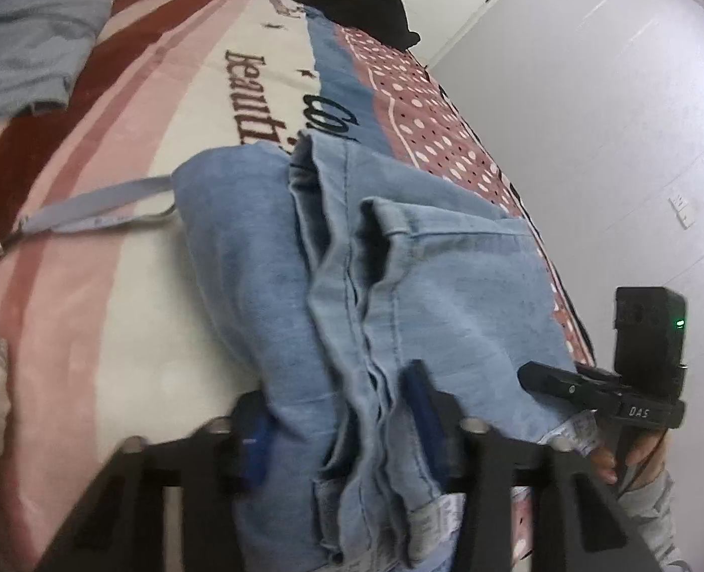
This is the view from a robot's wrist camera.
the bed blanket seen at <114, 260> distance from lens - 11.7 cm
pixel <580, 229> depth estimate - 127.9 cm
